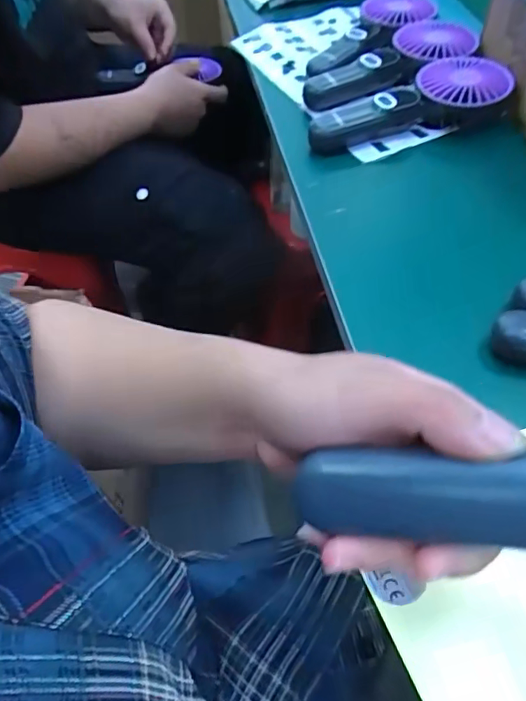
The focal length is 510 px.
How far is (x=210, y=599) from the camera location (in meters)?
0.366

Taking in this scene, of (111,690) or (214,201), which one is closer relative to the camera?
(111,690)

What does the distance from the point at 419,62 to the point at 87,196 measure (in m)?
0.435

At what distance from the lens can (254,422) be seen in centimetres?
23.6

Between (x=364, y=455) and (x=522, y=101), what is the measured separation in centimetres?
40.9

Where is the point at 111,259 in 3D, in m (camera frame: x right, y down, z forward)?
(-0.225, -0.135, 0.761)

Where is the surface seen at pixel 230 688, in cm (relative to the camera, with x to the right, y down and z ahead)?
(-2.1, 21.4, 32.4)

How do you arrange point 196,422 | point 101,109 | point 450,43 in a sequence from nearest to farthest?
point 196,422, point 450,43, point 101,109

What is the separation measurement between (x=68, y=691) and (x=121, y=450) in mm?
151

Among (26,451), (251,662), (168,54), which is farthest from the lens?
(168,54)

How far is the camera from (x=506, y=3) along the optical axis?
1.504ft

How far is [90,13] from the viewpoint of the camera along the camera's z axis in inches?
31.31

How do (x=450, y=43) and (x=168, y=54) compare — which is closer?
(x=450, y=43)

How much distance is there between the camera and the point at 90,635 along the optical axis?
0.575ft

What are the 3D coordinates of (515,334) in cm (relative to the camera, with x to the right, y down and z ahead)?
(15.6, -1.0, 31.7)

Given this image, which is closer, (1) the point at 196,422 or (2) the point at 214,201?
(1) the point at 196,422

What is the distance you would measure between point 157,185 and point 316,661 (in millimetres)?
592

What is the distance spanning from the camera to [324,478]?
198 millimetres

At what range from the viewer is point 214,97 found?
29.89 inches

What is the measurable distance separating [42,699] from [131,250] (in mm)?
648

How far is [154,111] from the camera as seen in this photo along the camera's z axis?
0.714 m

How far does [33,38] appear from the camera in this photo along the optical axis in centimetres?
65.3

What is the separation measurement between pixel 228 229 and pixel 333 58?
246 mm
